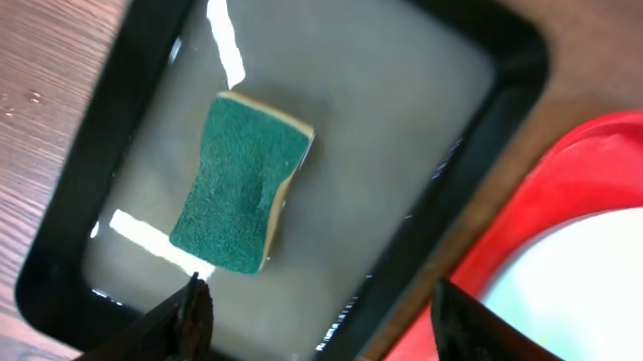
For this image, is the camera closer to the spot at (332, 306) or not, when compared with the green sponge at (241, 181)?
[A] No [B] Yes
A

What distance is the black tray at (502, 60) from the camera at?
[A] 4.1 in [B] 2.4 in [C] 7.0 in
C

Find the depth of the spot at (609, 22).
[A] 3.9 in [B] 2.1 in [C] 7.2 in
C

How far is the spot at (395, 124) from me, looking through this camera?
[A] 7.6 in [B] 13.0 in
A

